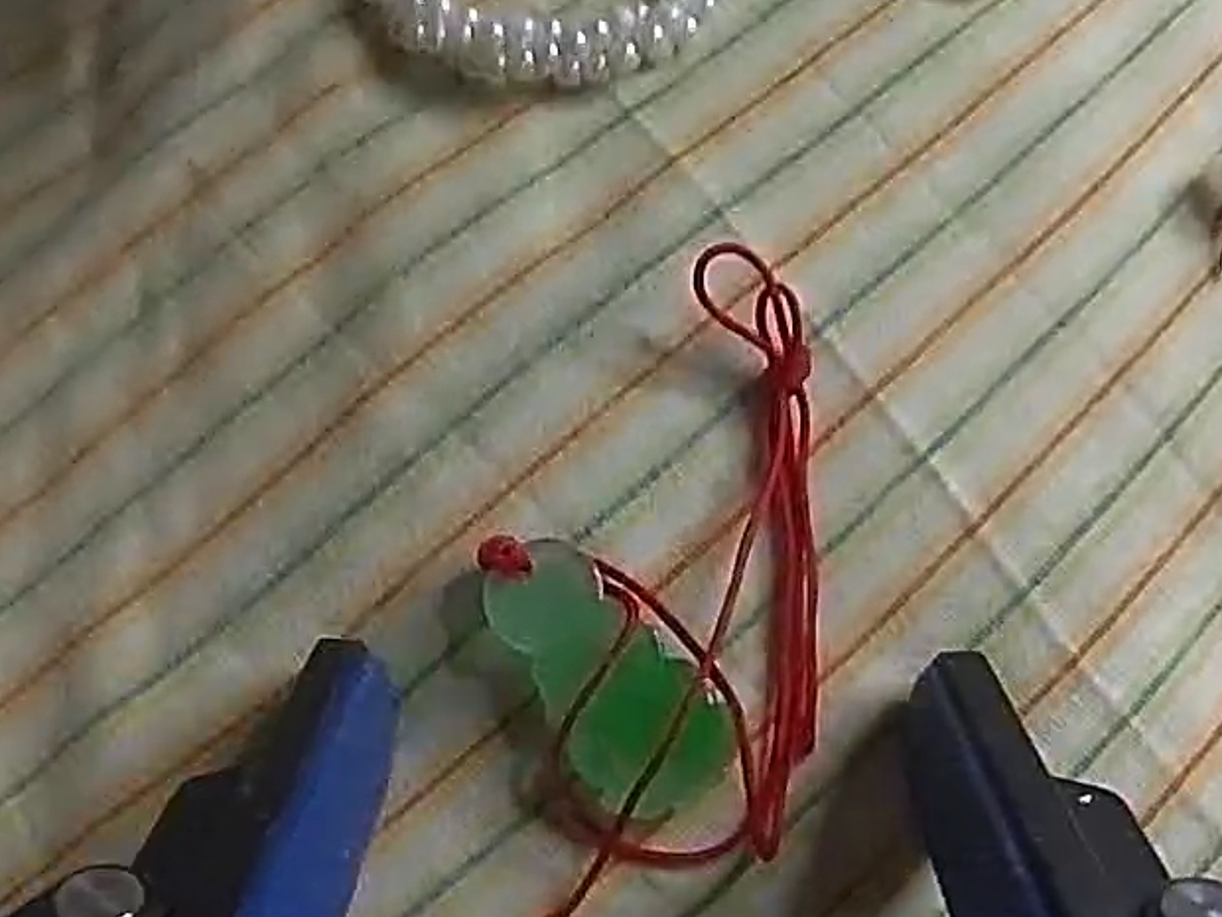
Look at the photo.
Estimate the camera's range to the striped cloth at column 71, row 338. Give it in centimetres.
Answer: 13.7cm, roughly.
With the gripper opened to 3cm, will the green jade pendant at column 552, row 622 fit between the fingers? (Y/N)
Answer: Y
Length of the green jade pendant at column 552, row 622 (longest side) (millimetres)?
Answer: I make the green jade pendant at column 552, row 622 about 29mm.
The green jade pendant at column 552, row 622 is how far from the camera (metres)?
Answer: Roughly 0.122m.
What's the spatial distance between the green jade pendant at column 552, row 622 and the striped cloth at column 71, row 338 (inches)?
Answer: That's roughly 2.7in.
